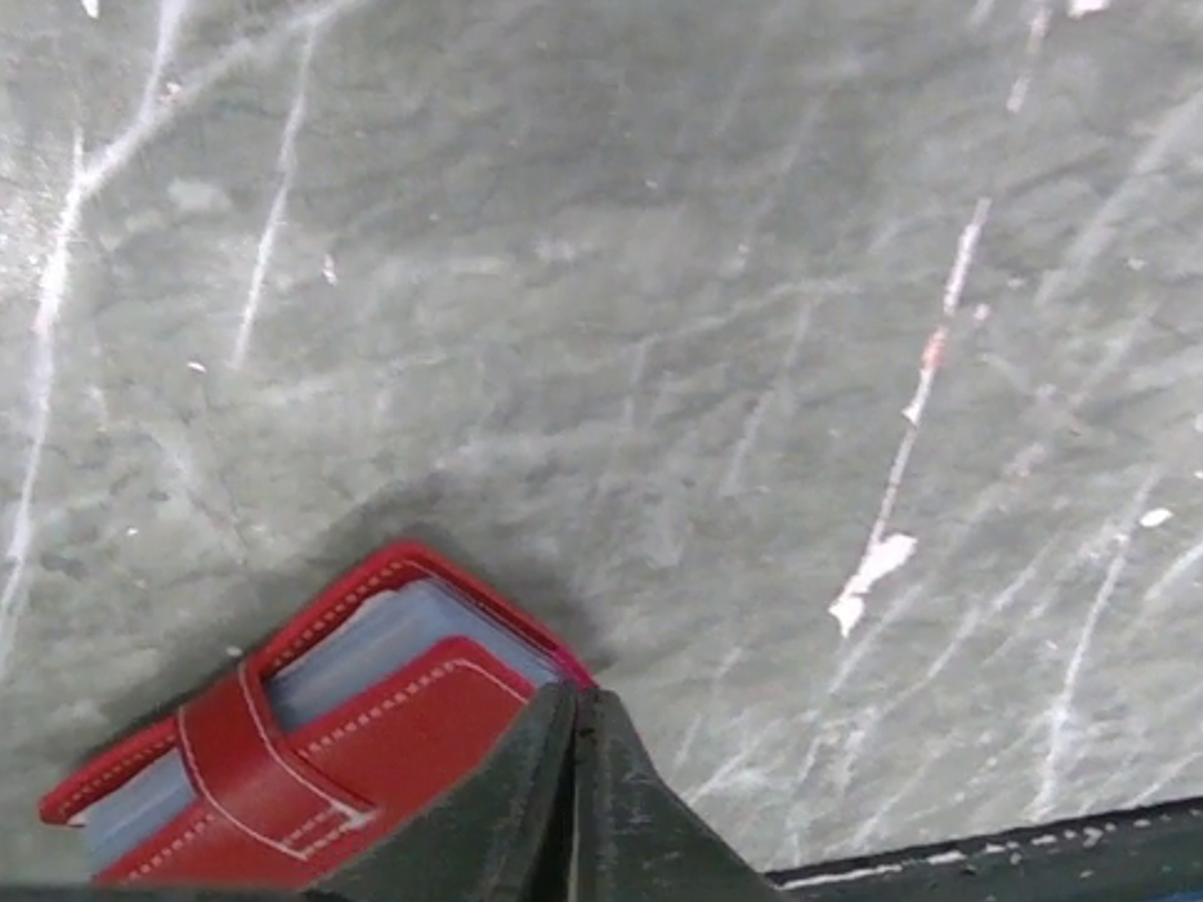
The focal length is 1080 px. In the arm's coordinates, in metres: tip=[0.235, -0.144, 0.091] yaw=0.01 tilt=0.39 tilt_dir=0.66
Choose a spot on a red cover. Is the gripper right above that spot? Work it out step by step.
Red cover: pixel (305, 796)
Going straight down, the gripper lands at: (466, 424)
Error right in the picture ≈ -0.044 m
Error up in the picture ≈ -0.056 m
Picture right, in the arm's axes = (cos(yaw), sin(yaw)) = (cos(0.01), sin(0.01)) = (1.000, 0.010)
Picture up, in the arm's axes = (-sin(yaw), cos(yaw)) = (-0.010, 1.000)
Move = error right × picture right + error up × picture up = -0.044 × (1.000, 0.010) + (-0.056) × (-0.010, 1.000) = (-0.043, -0.056) m
Target = tip + move = (0.235, -0.144) + (-0.043, -0.056) = (0.192, -0.200) m
Distance to move = √((-0.043)² + (-0.056)²) = 0.071 m
Lined up (within 0.02 m)? 0.071 ≥ 0.02, so no
